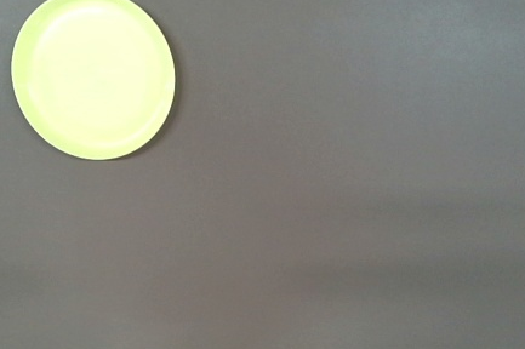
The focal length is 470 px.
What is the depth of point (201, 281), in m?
0.622
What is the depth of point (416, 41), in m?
0.533
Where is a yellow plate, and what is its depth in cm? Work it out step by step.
Pixel: (91, 57)
Endpoints: (12, 74), (173, 74)
Apparent span = 173 - 12 = 161 px
Physical span ≈ 18.4 cm
Distance = focal length × physical span / apparent span = 470 × 18.4 / 161 = 53.7 cm
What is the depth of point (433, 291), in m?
0.625
